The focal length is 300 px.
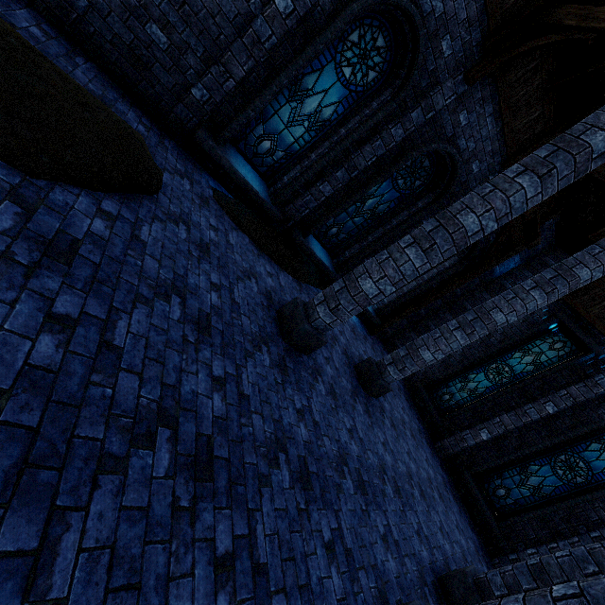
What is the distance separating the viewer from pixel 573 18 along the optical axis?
16.9 feet

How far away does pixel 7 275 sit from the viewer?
2055 millimetres

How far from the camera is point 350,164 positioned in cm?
697

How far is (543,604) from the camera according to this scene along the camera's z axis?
7.45 ft

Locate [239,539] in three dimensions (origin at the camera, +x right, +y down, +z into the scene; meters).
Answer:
(-0.50, 1.88, 2.40)

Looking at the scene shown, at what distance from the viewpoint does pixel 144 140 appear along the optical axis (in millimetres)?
4422

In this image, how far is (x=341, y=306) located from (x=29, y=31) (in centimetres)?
552

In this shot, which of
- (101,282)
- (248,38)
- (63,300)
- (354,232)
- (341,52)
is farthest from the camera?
(354,232)

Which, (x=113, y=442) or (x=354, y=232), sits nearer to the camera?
(x=113, y=442)

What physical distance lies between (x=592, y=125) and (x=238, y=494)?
5.81 metres

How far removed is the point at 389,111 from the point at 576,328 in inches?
345

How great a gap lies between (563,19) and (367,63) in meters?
3.34

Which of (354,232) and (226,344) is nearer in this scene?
(226,344)

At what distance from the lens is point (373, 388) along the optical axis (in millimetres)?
7031

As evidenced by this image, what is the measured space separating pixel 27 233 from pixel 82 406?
1.44 metres

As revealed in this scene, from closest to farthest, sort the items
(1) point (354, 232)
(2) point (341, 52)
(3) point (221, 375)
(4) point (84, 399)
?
(4) point (84, 399), (3) point (221, 375), (2) point (341, 52), (1) point (354, 232)

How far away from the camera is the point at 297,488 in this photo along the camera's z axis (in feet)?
10.8

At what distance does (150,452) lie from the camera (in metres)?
2.20

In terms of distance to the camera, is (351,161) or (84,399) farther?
(351,161)

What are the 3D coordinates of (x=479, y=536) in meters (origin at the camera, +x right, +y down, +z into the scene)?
(4.99, 6.58, 8.51)

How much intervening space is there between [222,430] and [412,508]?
4.74 meters

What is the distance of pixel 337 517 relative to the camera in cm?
359

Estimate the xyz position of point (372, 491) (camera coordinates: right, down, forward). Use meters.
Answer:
(1.10, 2.94, 4.71)
